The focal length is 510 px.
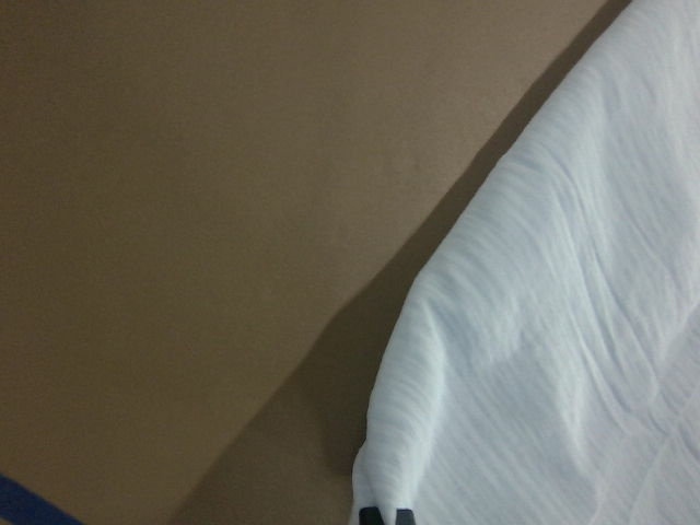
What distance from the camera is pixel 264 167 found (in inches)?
6.99

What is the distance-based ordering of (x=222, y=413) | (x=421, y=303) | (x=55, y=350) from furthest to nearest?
(x=421, y=303) > (x=222, y=413) > (x=55, y=350)

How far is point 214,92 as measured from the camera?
17.0 centimetres

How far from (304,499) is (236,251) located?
96 millimetres

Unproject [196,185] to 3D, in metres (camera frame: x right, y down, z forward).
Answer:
(-0.051, -0.027, 0.169)

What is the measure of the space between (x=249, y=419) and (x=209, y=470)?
21 millimetres

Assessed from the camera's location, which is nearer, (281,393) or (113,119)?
(113,119)

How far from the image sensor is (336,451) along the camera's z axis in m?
0.19

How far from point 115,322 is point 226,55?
95 millimetres

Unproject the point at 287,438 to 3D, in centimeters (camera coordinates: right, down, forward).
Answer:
(-2.3, 6.3, 18.5)

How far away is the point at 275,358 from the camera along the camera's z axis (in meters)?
0.18

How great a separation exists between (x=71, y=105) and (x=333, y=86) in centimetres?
8.6

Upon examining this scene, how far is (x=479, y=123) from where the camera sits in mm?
212

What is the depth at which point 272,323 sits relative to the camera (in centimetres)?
18.1

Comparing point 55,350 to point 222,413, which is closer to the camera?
point 55,350

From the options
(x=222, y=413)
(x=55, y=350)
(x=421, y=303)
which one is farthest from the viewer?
(x=421, y=303)

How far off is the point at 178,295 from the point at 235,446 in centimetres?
5.7

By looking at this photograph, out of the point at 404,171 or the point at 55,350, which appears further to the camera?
the point at 404,171

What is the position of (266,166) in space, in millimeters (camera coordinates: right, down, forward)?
(-29, -34, 178)

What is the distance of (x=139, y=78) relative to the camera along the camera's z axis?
0.16m

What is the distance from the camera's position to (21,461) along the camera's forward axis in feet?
0.50

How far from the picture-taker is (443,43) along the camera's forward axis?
20.4 cm

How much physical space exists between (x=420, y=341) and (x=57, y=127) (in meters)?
0.14
